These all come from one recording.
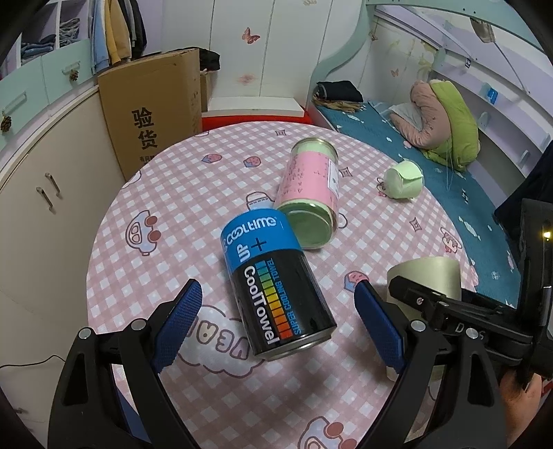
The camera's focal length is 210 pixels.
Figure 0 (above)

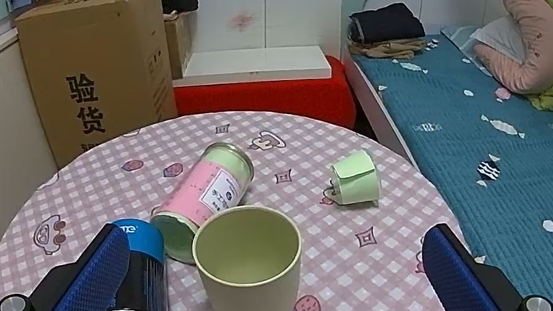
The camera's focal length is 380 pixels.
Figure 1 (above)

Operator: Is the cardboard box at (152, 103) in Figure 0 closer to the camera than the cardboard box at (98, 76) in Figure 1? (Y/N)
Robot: Y
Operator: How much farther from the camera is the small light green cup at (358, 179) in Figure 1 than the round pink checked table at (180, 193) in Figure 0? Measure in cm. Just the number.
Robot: 14.4
